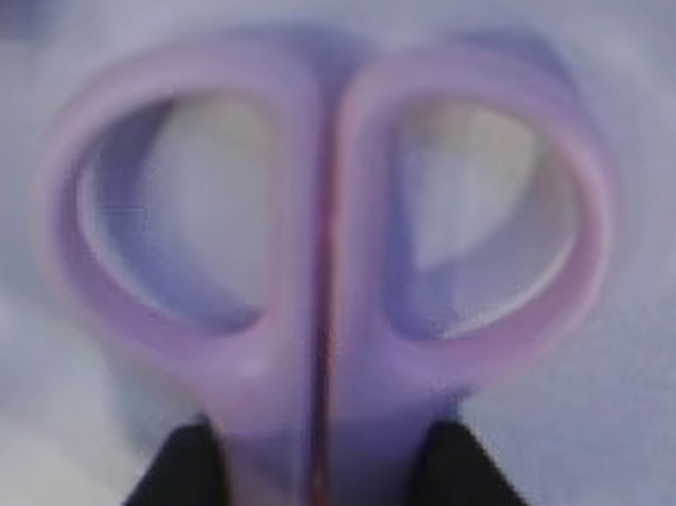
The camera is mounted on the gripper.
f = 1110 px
point (1, 225) observed depth: 11 centimetres
the purple scissors near (323, 257) observed depth: 10 centimetres
point (159, 153) observed depth: 10 centimetres
point (579, 128) observed depth: 10 centimetres
point (370, 266) observed depth: 10 centimetres
point (130, 51) observed depth: 10 centimetres
